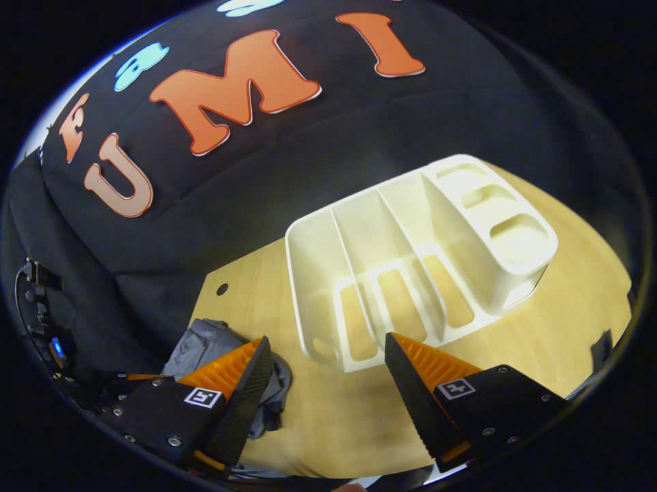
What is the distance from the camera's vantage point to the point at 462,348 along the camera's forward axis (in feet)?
0.748

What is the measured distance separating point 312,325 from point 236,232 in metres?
0.502

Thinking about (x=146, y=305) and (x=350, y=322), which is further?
(x=146, y=305)

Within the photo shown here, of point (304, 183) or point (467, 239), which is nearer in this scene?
point (467, 239)

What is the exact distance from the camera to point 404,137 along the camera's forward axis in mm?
491

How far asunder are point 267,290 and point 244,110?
20.11 inches

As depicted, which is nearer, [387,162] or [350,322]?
[350,322]

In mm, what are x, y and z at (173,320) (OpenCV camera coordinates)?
(-661, 360, 708)

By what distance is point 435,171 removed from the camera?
0.284 m

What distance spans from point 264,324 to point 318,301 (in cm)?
21.2

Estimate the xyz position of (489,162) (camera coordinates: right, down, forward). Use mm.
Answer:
(568, -334, 557)

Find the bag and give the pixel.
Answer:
(207, 345)

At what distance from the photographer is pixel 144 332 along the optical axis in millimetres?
617

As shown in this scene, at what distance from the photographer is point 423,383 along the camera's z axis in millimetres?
76

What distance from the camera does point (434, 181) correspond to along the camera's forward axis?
0.278 m

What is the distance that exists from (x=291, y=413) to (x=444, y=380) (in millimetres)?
341

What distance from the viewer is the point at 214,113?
359 millimetres

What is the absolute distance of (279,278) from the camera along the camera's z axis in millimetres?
560
